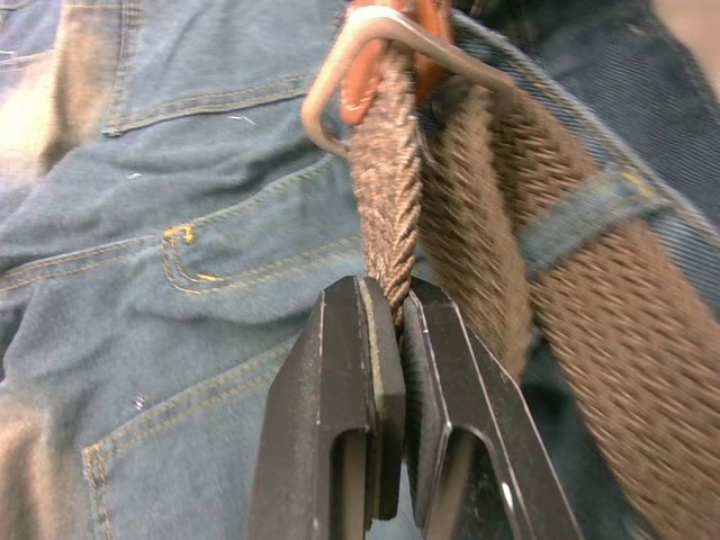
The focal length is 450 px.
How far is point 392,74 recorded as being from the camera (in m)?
0.098

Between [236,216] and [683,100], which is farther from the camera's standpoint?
[236,216]

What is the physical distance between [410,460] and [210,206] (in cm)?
18.2

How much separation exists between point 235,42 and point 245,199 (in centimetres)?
11.0

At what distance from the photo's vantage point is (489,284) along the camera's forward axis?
0.362ft

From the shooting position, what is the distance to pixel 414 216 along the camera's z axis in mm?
87

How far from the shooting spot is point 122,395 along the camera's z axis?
21.7 cm

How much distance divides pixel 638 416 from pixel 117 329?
0.745 feet

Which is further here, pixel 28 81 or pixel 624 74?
pixel 28 81

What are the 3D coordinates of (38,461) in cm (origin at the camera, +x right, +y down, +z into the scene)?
(-16.0, 9.7, 22.1)

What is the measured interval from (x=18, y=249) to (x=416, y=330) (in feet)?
0.876

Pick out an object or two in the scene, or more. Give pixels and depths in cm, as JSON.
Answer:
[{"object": "buckle", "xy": [371, 45], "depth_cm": 10.1}, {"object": "braided belt", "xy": [387, 190], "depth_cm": 9.5}]

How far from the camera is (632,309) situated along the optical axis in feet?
0.364

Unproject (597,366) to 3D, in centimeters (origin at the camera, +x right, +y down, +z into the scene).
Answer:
(6.1, 2.5, 11.2)

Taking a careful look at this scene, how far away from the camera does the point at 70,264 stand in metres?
0.242

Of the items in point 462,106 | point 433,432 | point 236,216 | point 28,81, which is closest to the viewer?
point 433,432

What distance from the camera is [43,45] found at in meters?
0.360

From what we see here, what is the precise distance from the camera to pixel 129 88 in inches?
11.32
